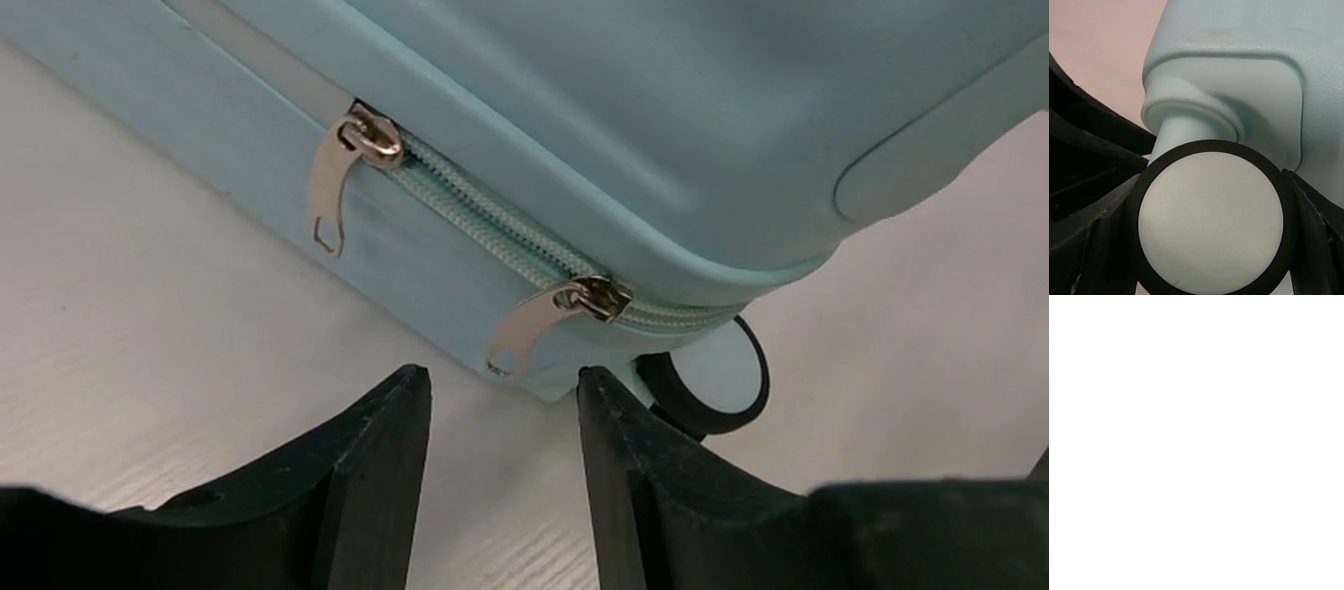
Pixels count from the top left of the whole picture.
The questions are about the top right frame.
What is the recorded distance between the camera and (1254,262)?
0.096 meters

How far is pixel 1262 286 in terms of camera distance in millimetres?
95

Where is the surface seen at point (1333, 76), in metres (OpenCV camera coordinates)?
(0.046, -0.024, 0.117)

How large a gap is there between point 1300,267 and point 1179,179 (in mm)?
44

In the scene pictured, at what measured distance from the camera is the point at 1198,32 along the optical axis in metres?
0.134

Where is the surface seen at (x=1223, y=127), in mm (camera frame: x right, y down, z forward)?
(10, -8, 134)

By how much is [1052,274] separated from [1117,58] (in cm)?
48.4

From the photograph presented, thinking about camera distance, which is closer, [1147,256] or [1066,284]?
[1066,284]

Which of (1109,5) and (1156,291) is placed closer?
(1156,291)

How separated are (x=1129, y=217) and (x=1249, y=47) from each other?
0.070 meters

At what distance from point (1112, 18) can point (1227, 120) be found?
1.653 feet

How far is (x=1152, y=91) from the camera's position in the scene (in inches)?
5.48

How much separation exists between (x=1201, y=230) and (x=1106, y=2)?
0.588 meters

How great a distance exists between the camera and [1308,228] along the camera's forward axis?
9.4 centimetres

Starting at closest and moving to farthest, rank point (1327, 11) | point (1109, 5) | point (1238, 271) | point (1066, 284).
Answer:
point (1066, 284) → point (1238, 271) → point (1327, 11) → point (1109, 5)

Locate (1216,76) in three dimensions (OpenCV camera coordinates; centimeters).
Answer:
(0.7, -2.6, 12.8)

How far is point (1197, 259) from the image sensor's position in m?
0.098

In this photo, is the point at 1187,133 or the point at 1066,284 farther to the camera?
the point at 1187,133

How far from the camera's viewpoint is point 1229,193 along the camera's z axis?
10.5 cm

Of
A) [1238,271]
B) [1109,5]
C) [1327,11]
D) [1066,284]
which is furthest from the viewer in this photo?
[1109,5]

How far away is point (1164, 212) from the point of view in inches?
4.13

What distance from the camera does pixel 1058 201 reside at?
23.3 cm
